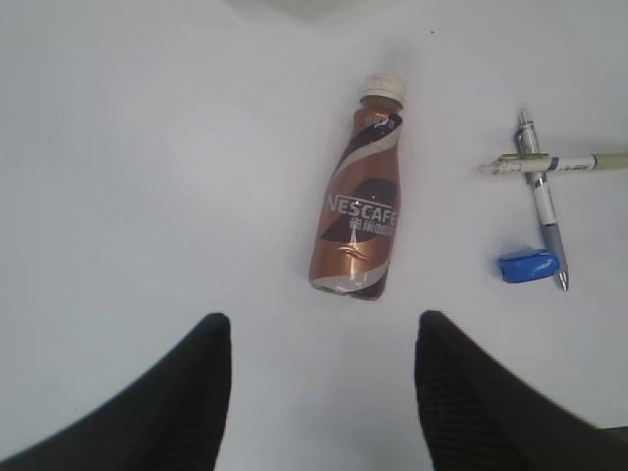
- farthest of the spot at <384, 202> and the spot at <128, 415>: The spot at <384, 202>.
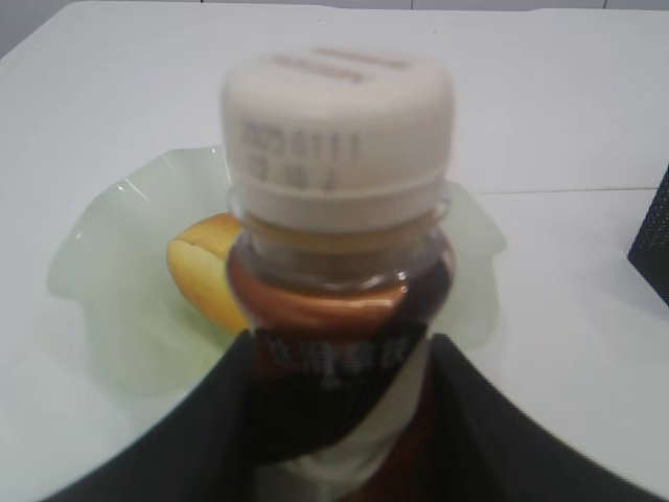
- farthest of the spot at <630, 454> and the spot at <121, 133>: The spot at <121, 133>.
